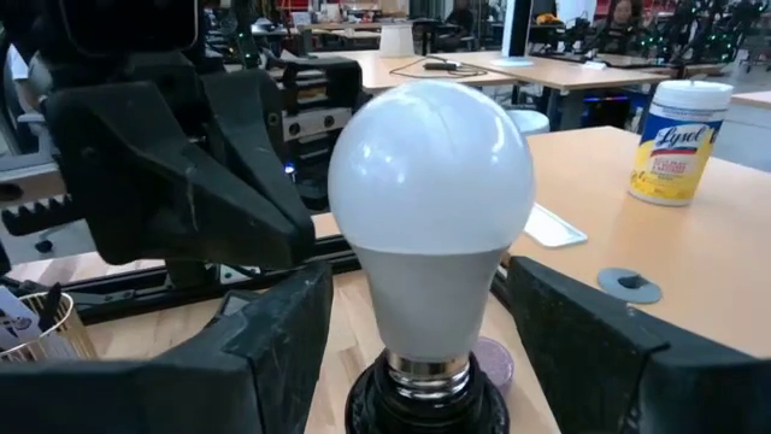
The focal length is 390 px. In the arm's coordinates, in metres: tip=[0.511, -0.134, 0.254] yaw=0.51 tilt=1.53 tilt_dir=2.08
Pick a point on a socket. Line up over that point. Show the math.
Socket: at (424, 417)
Spot straight below the gripper: (421, 279)
Error right in the image ≈ 0.001 m
Error up in the image ≈ -0.013 m
Image right, in the arm's axes = (cos(yaw), sin(yaw)) = (cos(0.51), sin(0.51)) = (0.873, 0.488)
Image up, in the arm's axes = (-sin(yaw), cos(yaw)) = (-0.488, 0.873)
Move = error right × image right + error up × image up = 0.001 × (0.873, 0.488) + (-0.013) × (-0.488, 0.873) = (0.007, -0.011) m
Target = tip + move = (0.511, -0.134) + (0.007, -0.011) = (0.518, -0.145) m
Length of the move = √(0.007² + (-0.011)²) = 0.013 m
Already lined up (within 0.02 m)? 0.013 < 0.02, so yes
